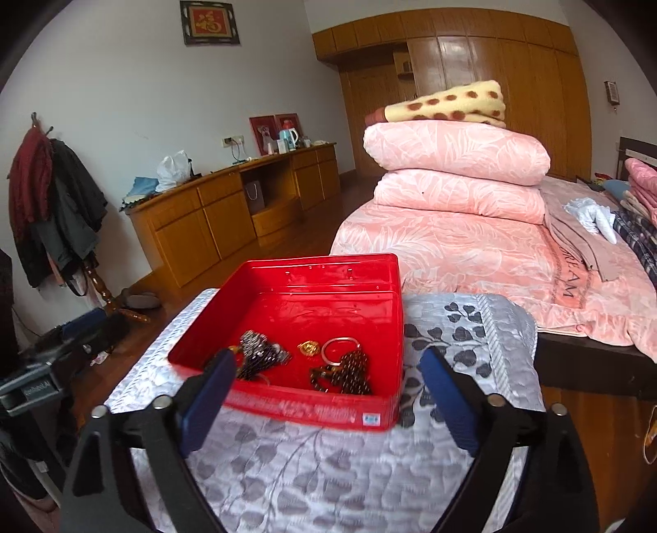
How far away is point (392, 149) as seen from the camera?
74.6cm

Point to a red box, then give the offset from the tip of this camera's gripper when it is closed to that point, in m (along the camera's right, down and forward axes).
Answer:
(312, 271), offset (-0.026, -0.050, 0.264)

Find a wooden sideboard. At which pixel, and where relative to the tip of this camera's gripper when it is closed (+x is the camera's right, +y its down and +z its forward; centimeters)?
(230, 213), offset (-70.9, -51.4, 156.0)

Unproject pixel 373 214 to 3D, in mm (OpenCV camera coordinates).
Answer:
(156, -227, 845)

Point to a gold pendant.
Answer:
(309, 349)

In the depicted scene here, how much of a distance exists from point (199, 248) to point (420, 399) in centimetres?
165.3

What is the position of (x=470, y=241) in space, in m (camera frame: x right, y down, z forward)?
(0.392, -0.105, 0.614)

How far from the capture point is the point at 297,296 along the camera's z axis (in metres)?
0.415

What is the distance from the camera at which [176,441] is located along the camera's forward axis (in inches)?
2.15

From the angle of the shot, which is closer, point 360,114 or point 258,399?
point 258,399

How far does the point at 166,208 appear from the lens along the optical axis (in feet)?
4.165

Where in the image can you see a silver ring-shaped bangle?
[339, 349]

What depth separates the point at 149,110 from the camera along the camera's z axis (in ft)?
4.125

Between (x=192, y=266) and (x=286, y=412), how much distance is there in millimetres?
1577

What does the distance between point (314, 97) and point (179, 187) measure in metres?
2.584

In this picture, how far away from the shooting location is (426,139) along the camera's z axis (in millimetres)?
668

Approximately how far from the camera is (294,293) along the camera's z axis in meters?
0.420

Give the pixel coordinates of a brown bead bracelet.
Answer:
(349, 371)

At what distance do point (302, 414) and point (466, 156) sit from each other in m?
0.790

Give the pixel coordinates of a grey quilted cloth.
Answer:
(329, 463)

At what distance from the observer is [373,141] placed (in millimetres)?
776

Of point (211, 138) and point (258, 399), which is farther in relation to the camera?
point (211, 138)
